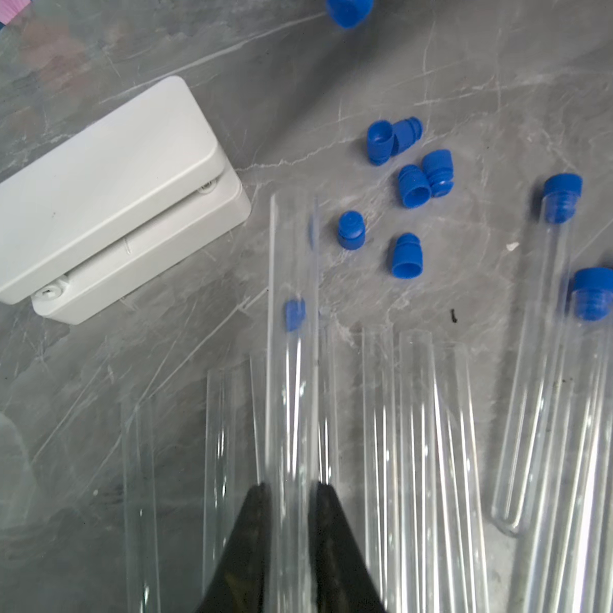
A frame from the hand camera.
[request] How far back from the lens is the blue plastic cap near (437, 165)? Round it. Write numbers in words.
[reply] seven inches
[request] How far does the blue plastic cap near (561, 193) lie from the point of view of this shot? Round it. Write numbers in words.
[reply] seven inches
